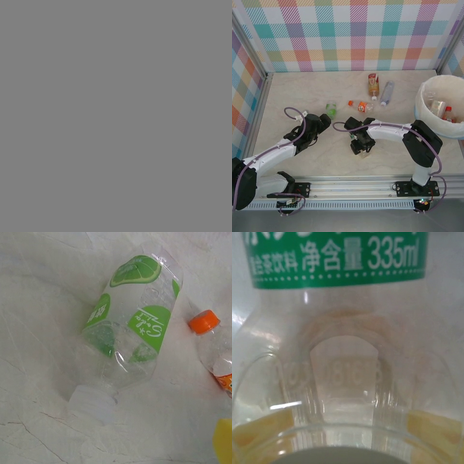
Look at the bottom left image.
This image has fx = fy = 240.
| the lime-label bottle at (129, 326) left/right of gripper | Right. |
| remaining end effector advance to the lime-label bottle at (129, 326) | 9.0 cm. |
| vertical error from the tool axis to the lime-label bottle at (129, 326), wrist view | 0.8 cm up. |
